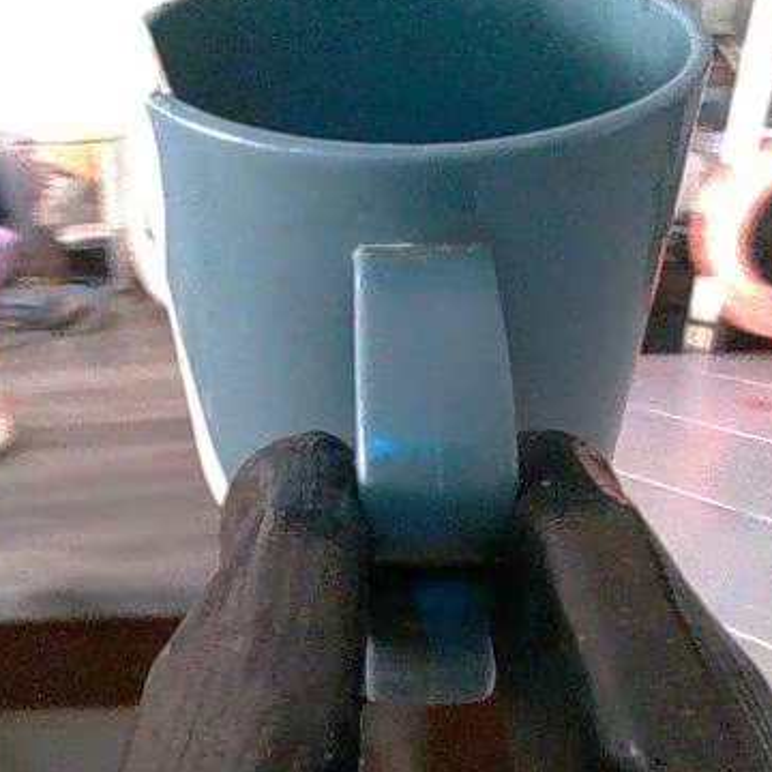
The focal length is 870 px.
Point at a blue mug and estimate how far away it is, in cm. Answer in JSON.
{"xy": [423, 153], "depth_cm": 8.8}
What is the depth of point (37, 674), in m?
0.408
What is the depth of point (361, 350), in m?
0.086
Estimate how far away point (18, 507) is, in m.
0.465
